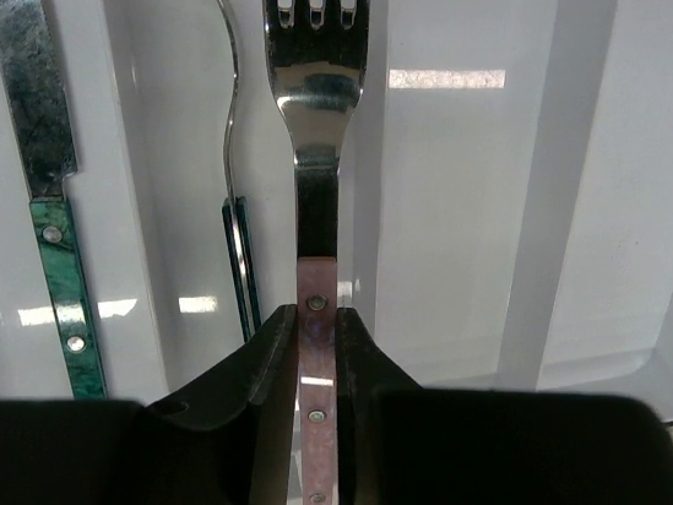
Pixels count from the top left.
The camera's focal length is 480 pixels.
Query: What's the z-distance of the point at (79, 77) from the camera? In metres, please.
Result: 0.155 m.
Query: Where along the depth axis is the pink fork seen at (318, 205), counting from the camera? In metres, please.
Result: Looks like 0.132 m.
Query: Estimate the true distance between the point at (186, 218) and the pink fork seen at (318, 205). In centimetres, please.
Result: Best guess: 6.9 cm.
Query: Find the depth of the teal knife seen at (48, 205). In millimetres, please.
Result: Close to 165 mm.
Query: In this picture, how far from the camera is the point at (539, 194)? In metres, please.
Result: 0.214 m or so.
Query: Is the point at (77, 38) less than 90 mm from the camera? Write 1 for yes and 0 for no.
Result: 0
